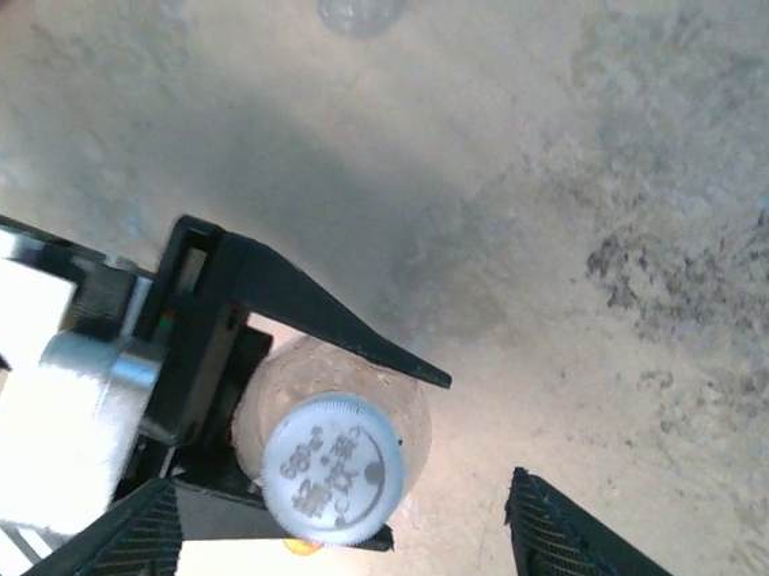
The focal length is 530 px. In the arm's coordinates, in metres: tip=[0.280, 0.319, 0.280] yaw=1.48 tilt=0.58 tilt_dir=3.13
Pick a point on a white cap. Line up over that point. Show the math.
White cap: pixel (332, 466)
Spot straight below the gripper: (345, 492)
Error right in the picture ≈ -0.003 m
Error up in the picture ≈ 0.006 m
Picture right, in the arm's axes = (cos(yaw), sin(yaw)) = (cos(1.48), sin(1.48)) = (0.091, 0.996)
Picture up, in the arm's axes = (-sin(yaw), cos(yaw)) = (-0.996, 0.091)
Move = error right × picture right + error up × picture up = -0.003 × (0.091, 0.996) + 0.006 × (-0.996, 0.091) = (-0.006, -0.002) m
Target = tip + move = (0.280, 0.319) + (-0.006, -0.002) = (0.274, 0.317) m
Distance to move = √((-0.006)² + (-0.002)²) = 0.006 m
Already lined up (within 0.02 m)? 0.006 < 0.02, so yes
